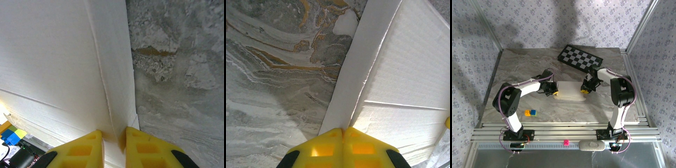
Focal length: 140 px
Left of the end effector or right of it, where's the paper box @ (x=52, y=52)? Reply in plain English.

left

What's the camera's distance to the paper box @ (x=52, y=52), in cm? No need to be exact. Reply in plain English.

I'd say 8 cm.

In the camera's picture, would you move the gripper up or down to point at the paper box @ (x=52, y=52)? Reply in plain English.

Move up in the image.

